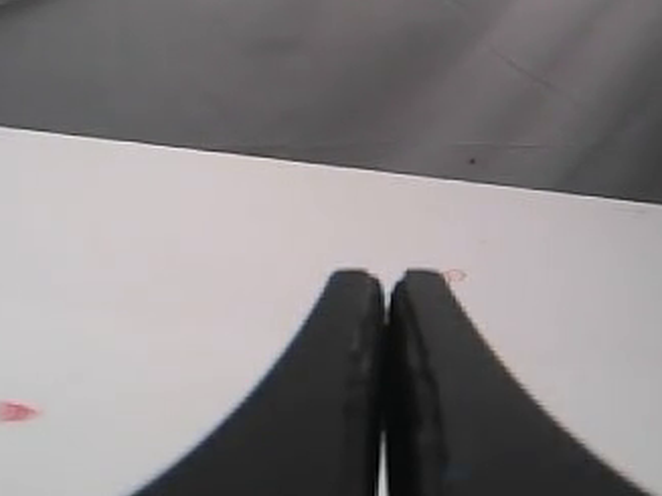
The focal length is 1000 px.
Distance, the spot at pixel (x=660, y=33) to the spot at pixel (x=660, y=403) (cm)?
59.4 cm
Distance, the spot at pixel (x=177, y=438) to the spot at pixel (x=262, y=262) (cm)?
15.6 cm
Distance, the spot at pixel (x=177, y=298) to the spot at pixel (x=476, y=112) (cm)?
56.5 cm
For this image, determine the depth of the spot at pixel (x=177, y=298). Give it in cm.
56.2 cm
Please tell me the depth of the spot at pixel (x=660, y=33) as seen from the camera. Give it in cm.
100.2 cm
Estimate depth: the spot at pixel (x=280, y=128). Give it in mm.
1047 mm
